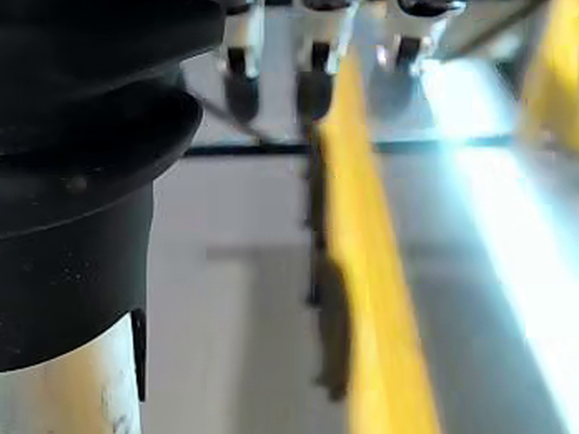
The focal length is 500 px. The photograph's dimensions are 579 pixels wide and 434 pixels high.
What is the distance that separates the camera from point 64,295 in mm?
69

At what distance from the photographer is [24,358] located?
0.072 m

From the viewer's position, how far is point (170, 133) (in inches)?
2.65

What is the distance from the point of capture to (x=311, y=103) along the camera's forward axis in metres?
0.197

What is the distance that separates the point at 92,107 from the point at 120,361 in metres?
0.044

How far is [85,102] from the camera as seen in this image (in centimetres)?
5.9

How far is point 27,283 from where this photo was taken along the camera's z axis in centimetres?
6.5

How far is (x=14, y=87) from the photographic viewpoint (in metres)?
0.050

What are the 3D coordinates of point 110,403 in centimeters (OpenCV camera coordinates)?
(-3.1, 3.2, 8.6)

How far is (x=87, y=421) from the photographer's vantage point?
84mm

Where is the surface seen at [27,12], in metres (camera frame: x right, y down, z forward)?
(-0.027, -0.021, 0.048)

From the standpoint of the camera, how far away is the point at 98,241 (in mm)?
68

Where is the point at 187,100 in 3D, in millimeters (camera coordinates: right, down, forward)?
(-15, -17, 72)

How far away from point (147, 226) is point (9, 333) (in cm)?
2.4

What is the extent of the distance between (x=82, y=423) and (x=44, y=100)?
0.057 meters
